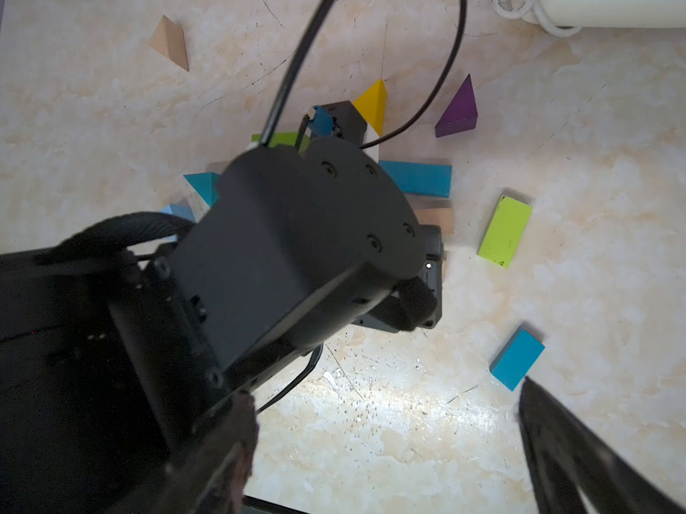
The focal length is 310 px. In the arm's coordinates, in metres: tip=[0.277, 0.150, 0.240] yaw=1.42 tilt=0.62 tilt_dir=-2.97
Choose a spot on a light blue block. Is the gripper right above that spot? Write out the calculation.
Light blue block: at (511, 365)
Spot straight below the gripper: (437, 313)
Offset right in the picture ≈ 0.070 m
Offset up in the picture ≈ -0.040 m
Picture right, in the arm's axes = (cos(yaw), sin(yaw)) = (cos(1.42), sin(1.42)) = (0.150, 0.989)
Picture up, in the arm's axes = (-sin(yaw), cos(yaw)) = (-0.989, 0.150)
Move = offset right × picture right + offset up × picture up = 0.070 × (0.150, 0.989) + (-0.040) × (-0.989, 0.150) = (0.050, 0.063) m
New position = tip + move = (0.277, 0.150) + (0.050, 0.063) = (0.327, 0.213) m
Length of the move = √(0.050² + 0.063²) = 0.080 m
Lined up (within 0.02 m)? 0.080 ≥ 0.02, so no
